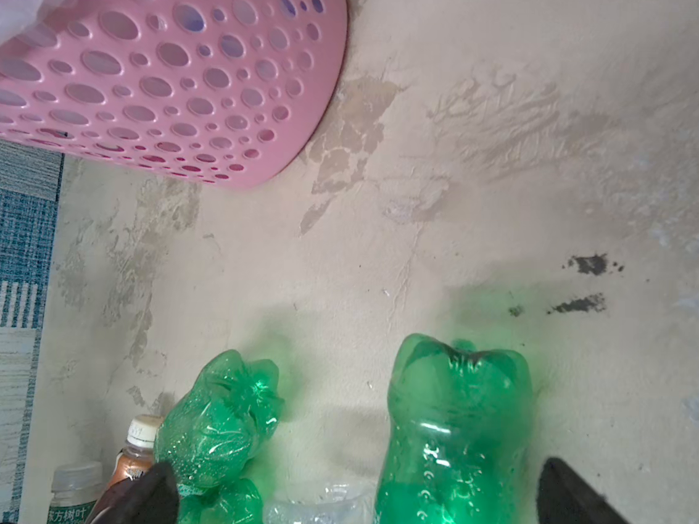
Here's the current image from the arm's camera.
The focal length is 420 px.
Query: Would it be false to say the green bottle seen at [459, 395] is to the left of the green label seen at [64, 519] from the camera's view?
Result: yes
Query: If the green label seen at [64, 519] were stacked directly on top of the green bottle seen at [459, 395], which way would the green label seen at [64, 519] have to shift sideways in the image: left or right?
Result: right
Query: Does the green bottle seen at [459, 395] fail to be nearer the camera than the green label seen at [64, 519]?
Result: no
Query: Which of the green label seen at [64, 519] or the green bottle seen at [459, 395] sits with a smaller gap to the image's upper border?
Result: the green bottle
